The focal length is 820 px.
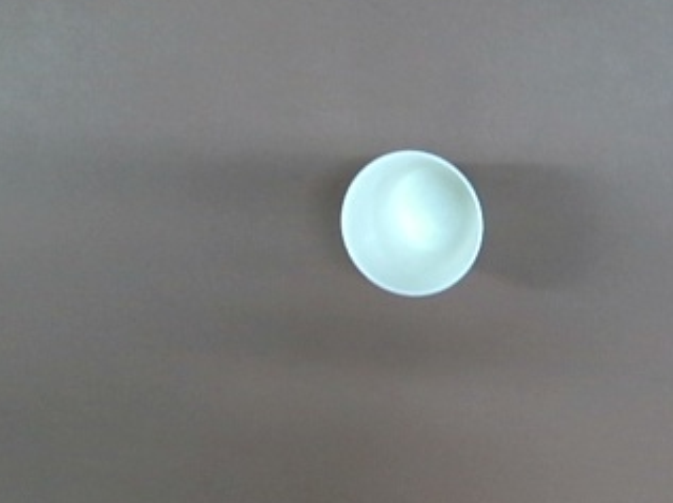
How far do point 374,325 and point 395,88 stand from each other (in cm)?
15.0

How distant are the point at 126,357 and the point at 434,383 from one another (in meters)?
0.211

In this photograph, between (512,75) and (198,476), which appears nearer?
(512,75)

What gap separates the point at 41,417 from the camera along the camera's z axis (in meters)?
0.605

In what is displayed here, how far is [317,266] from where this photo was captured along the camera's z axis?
53.6 cm

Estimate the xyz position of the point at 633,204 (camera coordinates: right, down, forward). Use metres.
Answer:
(0.179, -0.029, 0.479)

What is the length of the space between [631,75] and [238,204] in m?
0.256

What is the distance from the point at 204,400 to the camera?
571 mm

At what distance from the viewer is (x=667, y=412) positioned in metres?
0.491

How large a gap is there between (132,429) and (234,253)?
149 millimetres

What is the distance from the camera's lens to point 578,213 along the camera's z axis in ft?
1.601

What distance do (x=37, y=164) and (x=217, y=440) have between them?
216 millimetres

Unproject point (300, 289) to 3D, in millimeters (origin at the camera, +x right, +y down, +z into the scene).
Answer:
(-22, 25, 542)

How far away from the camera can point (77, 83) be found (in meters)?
0.558

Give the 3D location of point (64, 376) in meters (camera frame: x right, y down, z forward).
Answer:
(-0.185, 0.088, 0.595)

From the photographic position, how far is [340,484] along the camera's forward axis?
1.822ft

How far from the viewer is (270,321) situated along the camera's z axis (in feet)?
1.805

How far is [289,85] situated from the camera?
1.716 feet

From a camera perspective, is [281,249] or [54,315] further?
[54,315]

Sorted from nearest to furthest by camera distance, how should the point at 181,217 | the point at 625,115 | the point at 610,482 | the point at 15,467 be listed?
the point at 625,115 → the point at 610,482 → the point at 181,217 → the point at 15,467

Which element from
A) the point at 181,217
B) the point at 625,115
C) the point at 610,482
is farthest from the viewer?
the point at 181,217

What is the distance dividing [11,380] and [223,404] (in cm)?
15.4

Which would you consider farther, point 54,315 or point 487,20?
point 54,315
